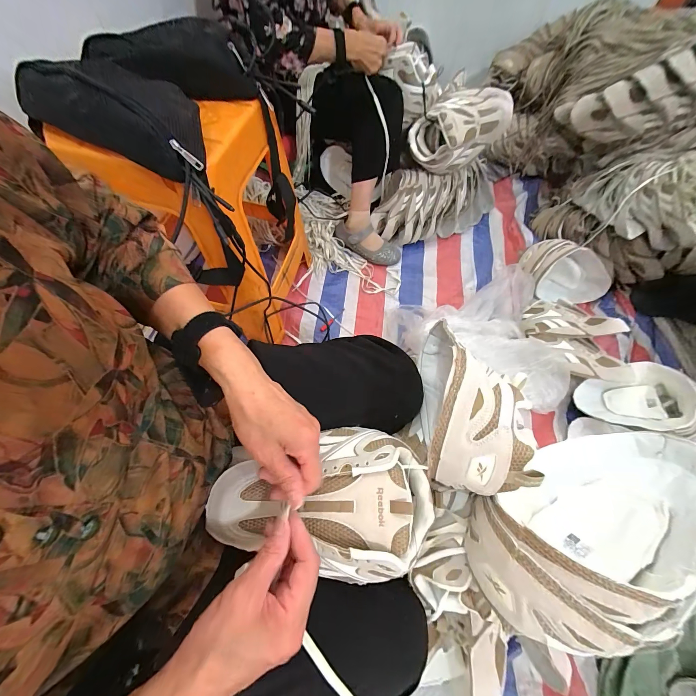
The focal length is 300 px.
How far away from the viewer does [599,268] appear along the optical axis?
93.1 centimetres

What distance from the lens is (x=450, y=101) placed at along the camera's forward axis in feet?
2.799

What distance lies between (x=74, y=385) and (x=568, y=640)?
0.400 meters

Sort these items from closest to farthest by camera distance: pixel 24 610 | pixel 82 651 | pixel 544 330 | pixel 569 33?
pixel 24 610 → pixel 82 651 → pixel 544 330 → pixel 569 33

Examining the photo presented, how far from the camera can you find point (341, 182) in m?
1.079

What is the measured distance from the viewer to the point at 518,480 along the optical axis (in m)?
0.272

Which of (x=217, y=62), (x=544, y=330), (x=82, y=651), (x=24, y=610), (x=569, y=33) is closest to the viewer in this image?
(x=24, y=610)

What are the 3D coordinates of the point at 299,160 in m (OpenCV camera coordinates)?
(-0.157, -0.607, 0.975)

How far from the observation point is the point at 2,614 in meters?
0.143

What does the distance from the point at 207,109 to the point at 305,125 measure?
44.3 cm

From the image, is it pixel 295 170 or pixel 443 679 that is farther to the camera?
pixel 295 170

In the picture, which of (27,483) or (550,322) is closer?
(27,483)

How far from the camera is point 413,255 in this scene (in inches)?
40.69

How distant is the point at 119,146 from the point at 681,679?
1313 mm

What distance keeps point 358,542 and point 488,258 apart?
109.6cm

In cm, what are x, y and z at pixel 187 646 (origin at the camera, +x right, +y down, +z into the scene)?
(-10.9, 20.4, 20.5)

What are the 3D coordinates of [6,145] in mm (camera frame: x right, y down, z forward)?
(-189, -112, 166)

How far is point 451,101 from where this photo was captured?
2.795 ft

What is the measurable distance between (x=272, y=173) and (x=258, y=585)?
27.61 inches

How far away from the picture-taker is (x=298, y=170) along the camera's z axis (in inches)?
39.34

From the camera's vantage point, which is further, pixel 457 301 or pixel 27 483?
pixel 457 301

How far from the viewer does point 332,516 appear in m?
0.304

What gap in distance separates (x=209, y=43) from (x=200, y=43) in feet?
0.080
